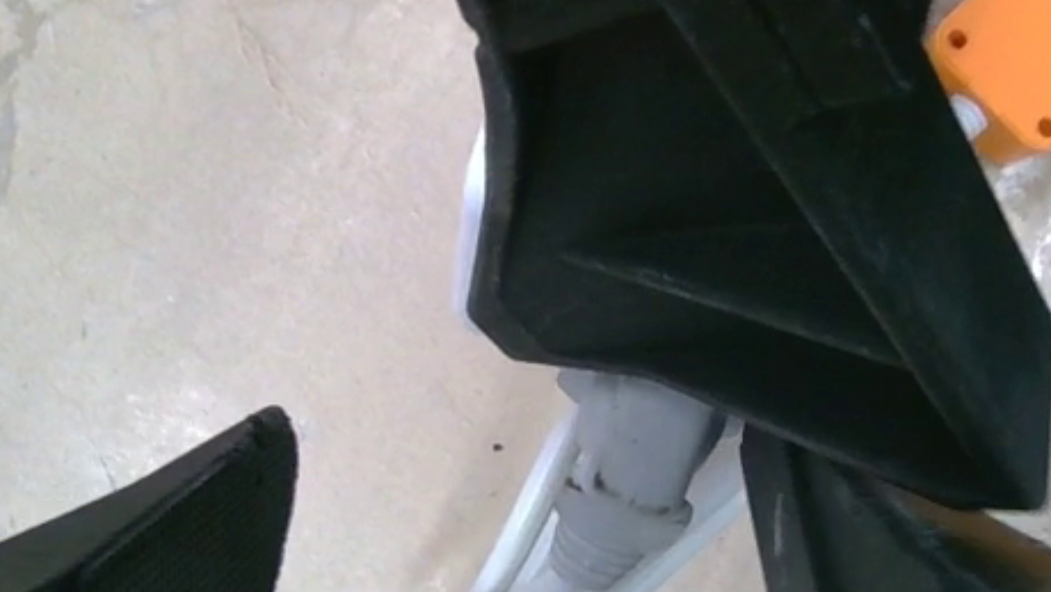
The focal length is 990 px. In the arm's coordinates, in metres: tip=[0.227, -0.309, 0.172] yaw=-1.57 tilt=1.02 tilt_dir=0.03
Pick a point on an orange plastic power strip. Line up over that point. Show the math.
Orange plastic power strip: at (1013, 51)
Going straight down, the gripper lands at: (583, 420)
Gap right in the image ≈ 0.127 m
Gap up in the image ≈ 0.106 m
Image right, in the arm's axes = (cos(yaw), sin(yaw)) = (cos(-1.57), sin(-1.57)) = (0.001, -1.000)
Image up, in the arm's axes = (-sin(yaw), cos(yaw)) = (1.000, 0.001)
Move = gap right × image right + gap up × image up = 0.127 × (0.001, -1.000) + 0.106 × (1.000, 0.001) = (0.106, -0.127) m
New position = tip + move = (0.227, -0.309) + (0.106, -0.127) = (0.333, -0.436) m
Distance to move = √(0.106² + (-0.127)²) = 0.165 m
Lined up before the move (within 0.02 m)? 0.165 ≥ 0.02, so no
